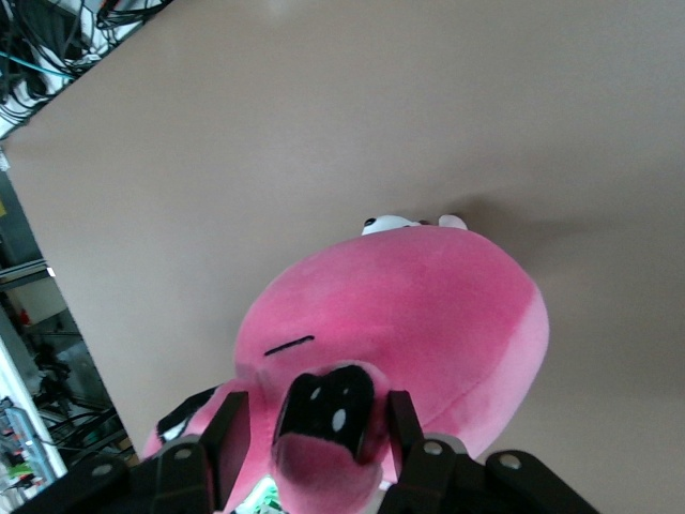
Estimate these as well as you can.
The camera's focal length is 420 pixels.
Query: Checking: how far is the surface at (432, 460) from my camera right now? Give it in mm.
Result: Somewhere near 108 millimetres.
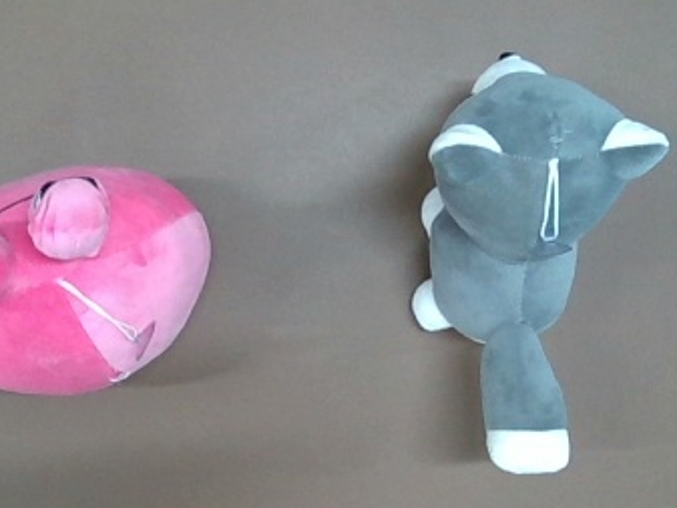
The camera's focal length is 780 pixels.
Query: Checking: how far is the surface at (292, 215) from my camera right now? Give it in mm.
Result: Somewhere near 596 millimetres.
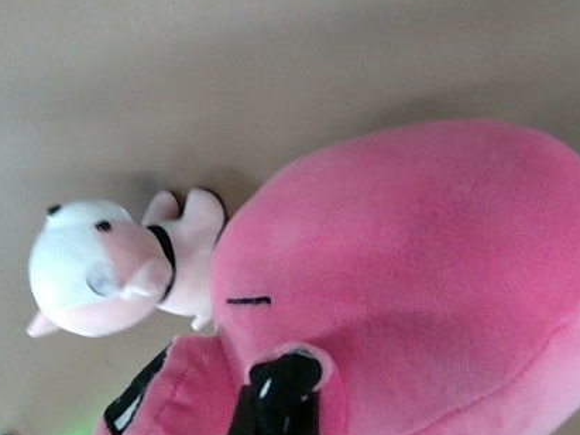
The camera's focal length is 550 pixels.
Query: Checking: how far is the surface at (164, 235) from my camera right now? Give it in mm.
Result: Somewhere near 489 millimetres.
